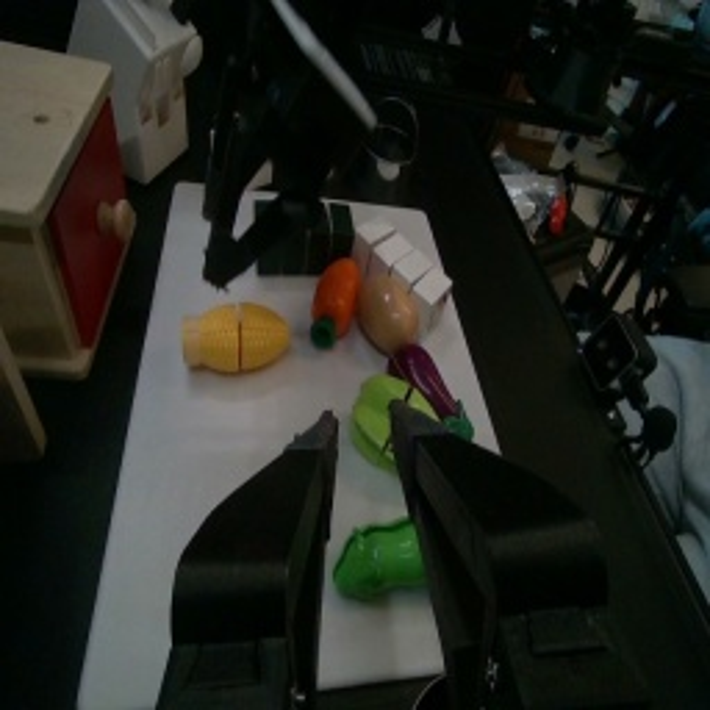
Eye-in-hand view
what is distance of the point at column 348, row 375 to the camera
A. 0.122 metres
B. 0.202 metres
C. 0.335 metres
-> C
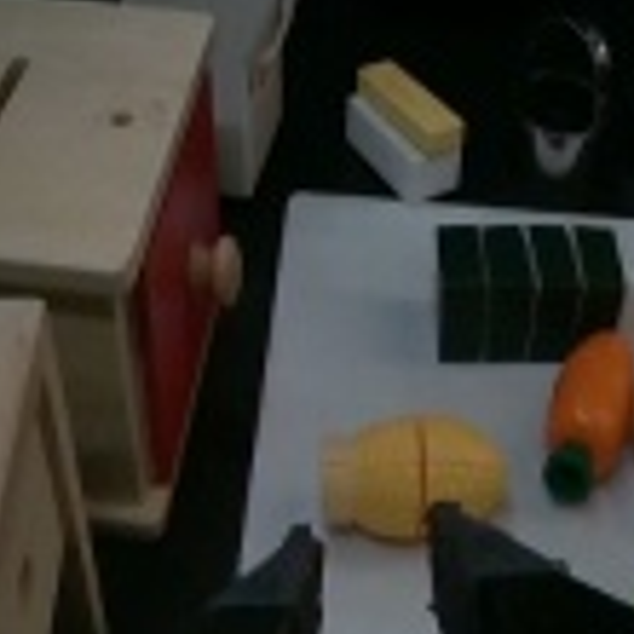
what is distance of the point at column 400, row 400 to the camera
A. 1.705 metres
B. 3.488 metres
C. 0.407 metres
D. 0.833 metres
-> C
